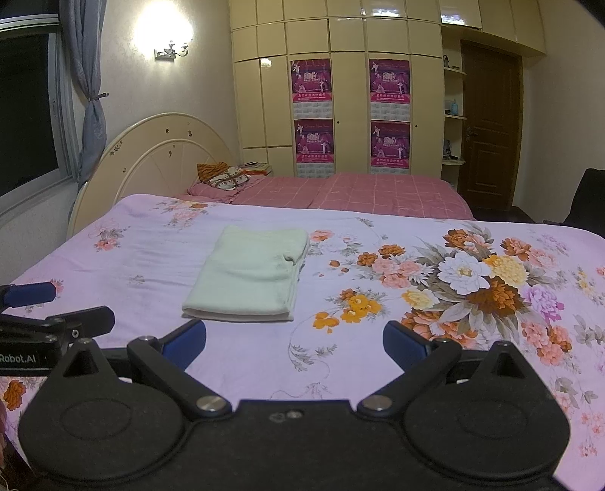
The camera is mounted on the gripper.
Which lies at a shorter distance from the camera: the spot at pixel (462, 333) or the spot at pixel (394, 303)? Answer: Pretty sure it's the spot at pixel (462, 333).
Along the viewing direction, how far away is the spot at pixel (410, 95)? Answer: About 7.2 ft.
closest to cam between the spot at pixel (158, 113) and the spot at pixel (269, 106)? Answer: The spot at pixel (158, 113) is in front.
